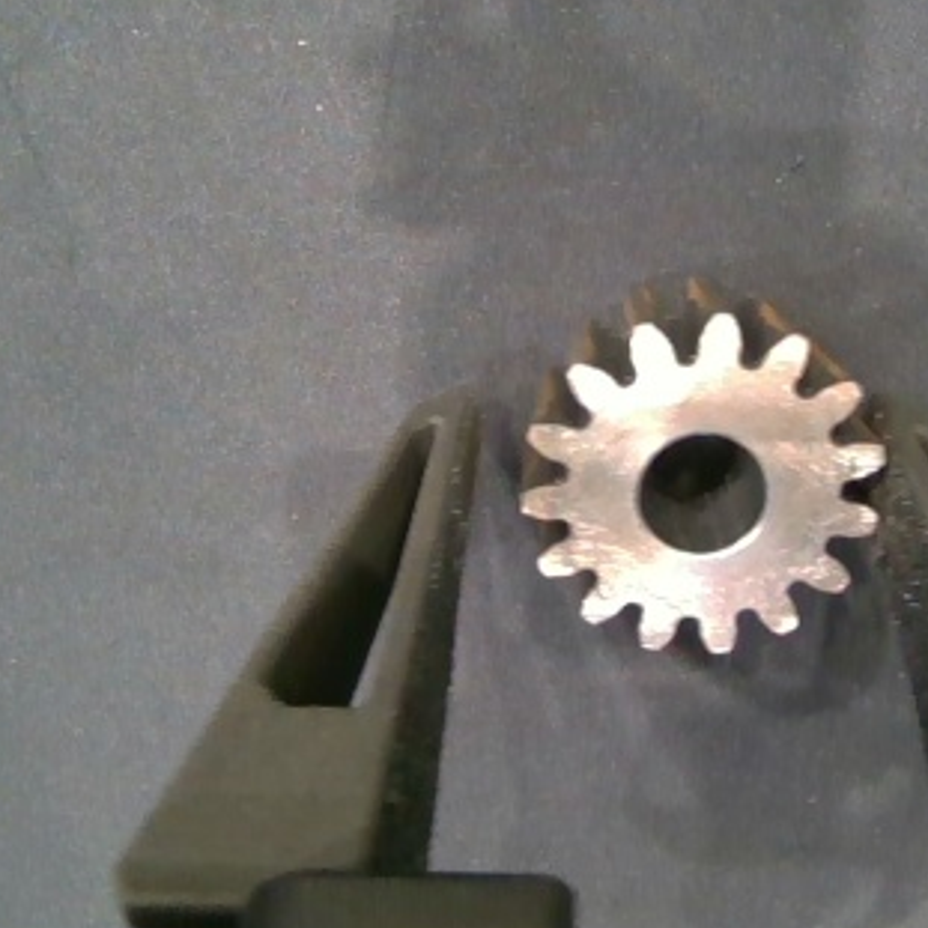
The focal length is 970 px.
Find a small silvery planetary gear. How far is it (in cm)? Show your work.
Location: (693, 496)
Opposite edges: (691, 619), (719, 310)
Size in the image = sqrt((719 - 691)^2 + (619 - 310)^2) = 310 px
Real size ≈ 3.9 cm
Depth = focal length * real size / size in the image = 970 * 3.9 / 310 = 12.2 cm
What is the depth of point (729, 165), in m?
0.122
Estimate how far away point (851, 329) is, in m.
0.129
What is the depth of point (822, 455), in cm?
11.5
